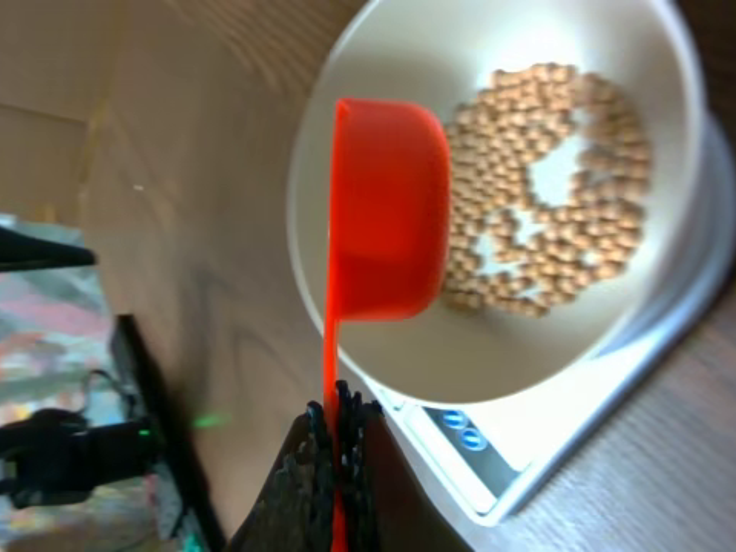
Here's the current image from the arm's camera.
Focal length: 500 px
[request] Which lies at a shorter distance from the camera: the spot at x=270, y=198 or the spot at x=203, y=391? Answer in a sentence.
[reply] Comparing how far the spot at x=270, y=198 and the spot at x=203, y=391 are from the camera, the nearer is the spot at x=270, y=198.
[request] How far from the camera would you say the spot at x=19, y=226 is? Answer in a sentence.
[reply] The distance from the camera to the spot at x=19, y=226 is 34.6 in.
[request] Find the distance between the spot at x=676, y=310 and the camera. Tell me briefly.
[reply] The depth of the spot at x=676, y=310 is 7.9 in.
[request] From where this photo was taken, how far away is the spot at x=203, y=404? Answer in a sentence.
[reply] The camera sees the spot at x=203, y=404 at a depth of 20.2 in.
